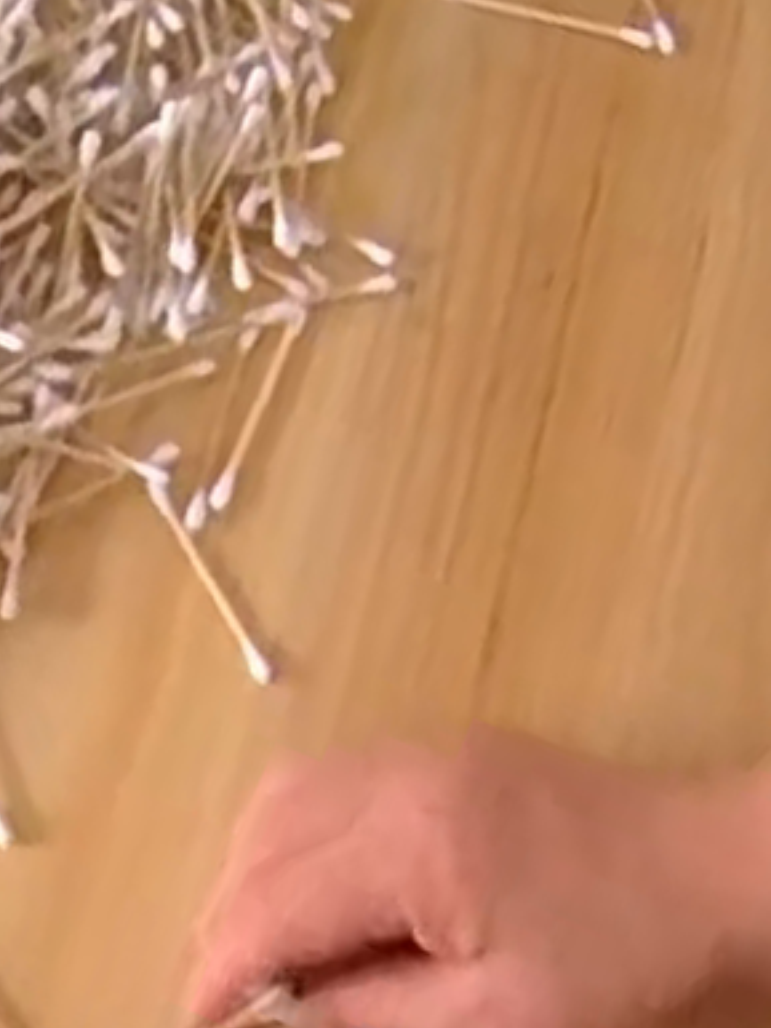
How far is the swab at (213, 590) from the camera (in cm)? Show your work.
Edge pixels: (155, 480), (271, 684)
True size ≈ 6.5 cm
Apparent size = sqrt((271 - 155)^2 + (684 - 480)^2) = 235 px
Focal length ≈ 1920 px
Depth = focal length * true size / apparent size = 1920 * 6.5 / 235 = 53.1 cm
